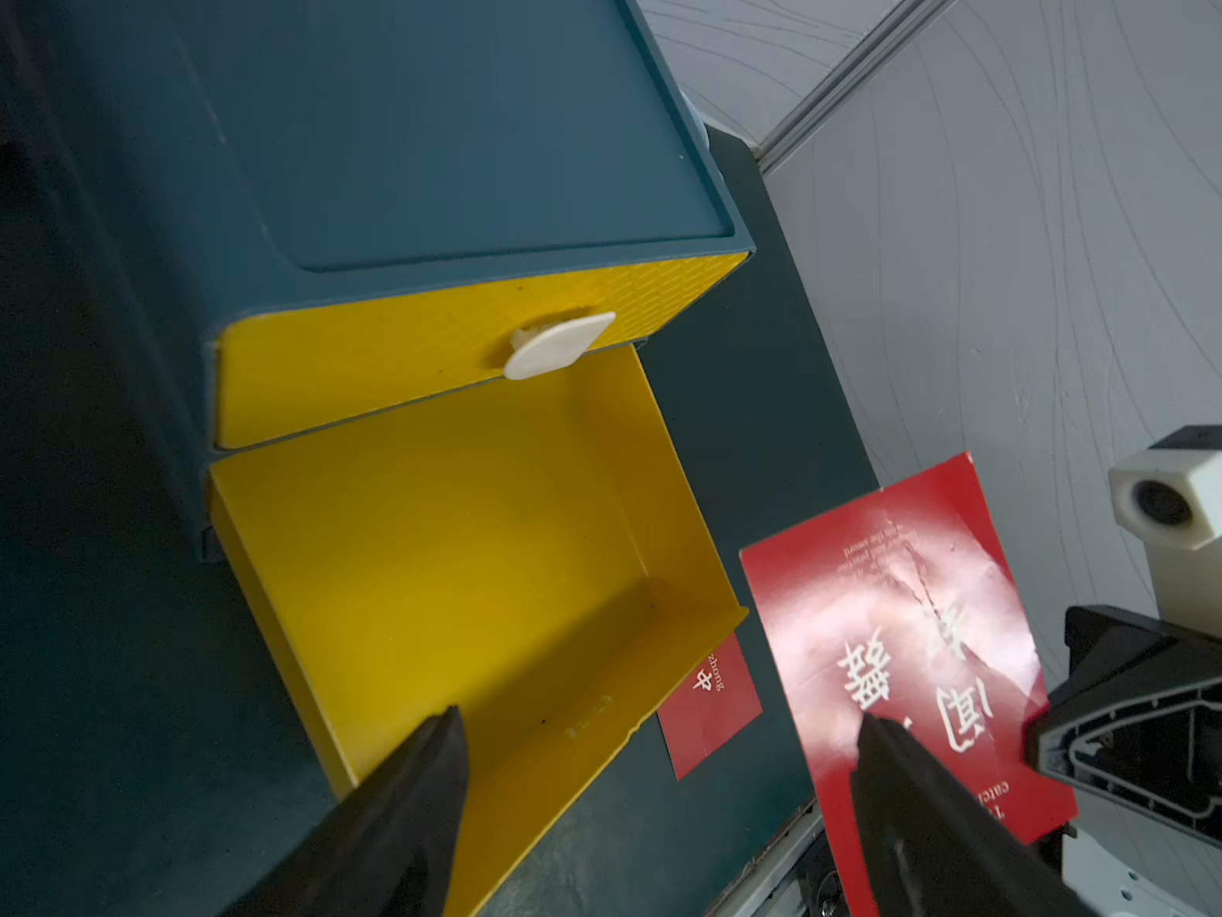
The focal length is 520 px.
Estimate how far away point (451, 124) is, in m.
0.140
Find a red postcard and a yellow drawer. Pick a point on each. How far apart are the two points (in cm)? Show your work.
Red postcard: pixel (891, 611), depth ≈ 21.2 cm
Yellow drawer: pixel (470, 550), depth ≈ 25.4 cm
Offset across the image ≈ 18.7 cm
Depth offset = 25.4 − 21.2 = 4.2 cm
Total distance = √(offset across the image² + depth offset²) = √(18.7² + 4.2²) = 19.2 cm
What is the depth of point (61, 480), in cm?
22.3
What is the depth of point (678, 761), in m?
0.370
